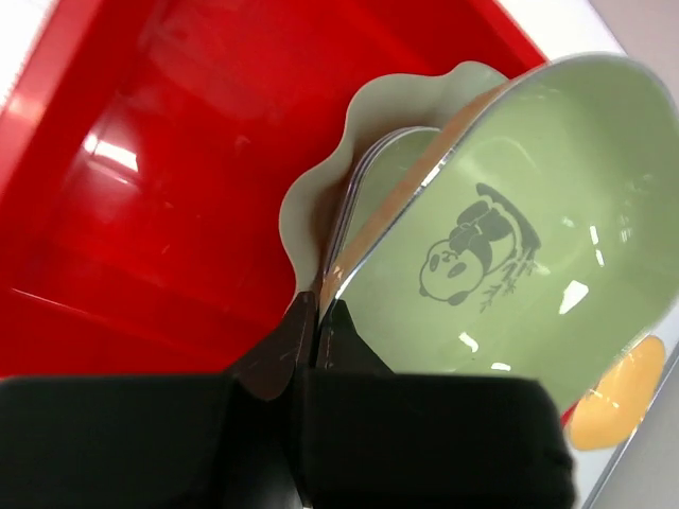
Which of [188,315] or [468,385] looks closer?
[468,385]

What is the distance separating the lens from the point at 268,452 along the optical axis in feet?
0.187

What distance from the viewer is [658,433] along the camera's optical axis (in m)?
0.615

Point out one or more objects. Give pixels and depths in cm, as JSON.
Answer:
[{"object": "small green dish", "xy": [509, 233], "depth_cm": 17.8}]

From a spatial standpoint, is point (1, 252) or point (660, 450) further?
point (660, 450)

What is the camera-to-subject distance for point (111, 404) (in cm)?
3.3

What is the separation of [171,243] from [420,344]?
0.167 meters

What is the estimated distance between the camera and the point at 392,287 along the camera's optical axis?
17.2cm

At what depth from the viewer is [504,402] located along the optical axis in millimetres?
33

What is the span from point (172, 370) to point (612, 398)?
1.744 ft

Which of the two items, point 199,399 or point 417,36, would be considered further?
point 417,36

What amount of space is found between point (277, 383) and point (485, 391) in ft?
0.151

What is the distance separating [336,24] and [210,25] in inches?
3.15

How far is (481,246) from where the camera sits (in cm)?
17.6

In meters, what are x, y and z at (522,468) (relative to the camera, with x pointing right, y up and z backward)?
(0.013, -0.015, -0.030)

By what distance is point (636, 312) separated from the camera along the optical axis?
0.181 metres

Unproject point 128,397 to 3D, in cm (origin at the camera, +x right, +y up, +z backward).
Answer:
(-1.7, -1.1, -3.3)

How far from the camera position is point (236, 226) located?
0.901 ft
